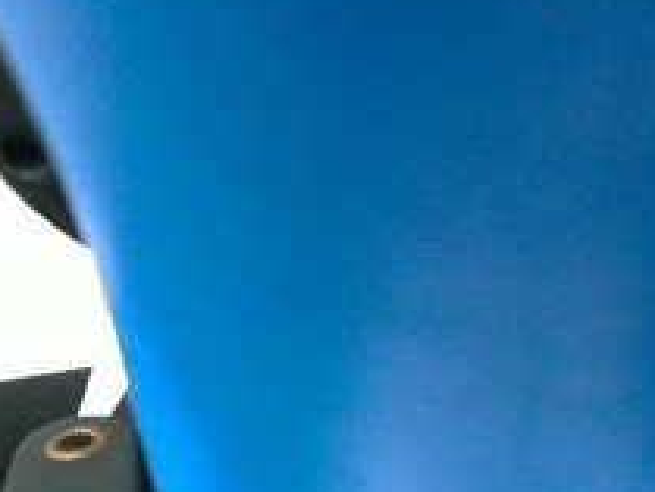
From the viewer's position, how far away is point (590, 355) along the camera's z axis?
1.83 inches

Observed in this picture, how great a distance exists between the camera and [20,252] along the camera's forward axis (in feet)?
4.72

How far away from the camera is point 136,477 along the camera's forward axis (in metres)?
0.08

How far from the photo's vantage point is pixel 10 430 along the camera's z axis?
0.37 meters

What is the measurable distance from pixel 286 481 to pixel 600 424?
0.03 m

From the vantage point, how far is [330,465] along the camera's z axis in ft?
0.18

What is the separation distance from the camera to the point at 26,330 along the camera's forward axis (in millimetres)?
1263

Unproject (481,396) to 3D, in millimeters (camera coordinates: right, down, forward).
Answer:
(11, 11, 49)

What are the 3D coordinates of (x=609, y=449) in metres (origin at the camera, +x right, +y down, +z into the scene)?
(0.022, 0.016, 0.050)

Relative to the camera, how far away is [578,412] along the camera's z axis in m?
0.05

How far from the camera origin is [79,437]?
0.287 ft

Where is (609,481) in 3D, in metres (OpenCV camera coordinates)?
(0.022, 0.019, 0.052)

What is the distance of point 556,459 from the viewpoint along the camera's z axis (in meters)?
0.05
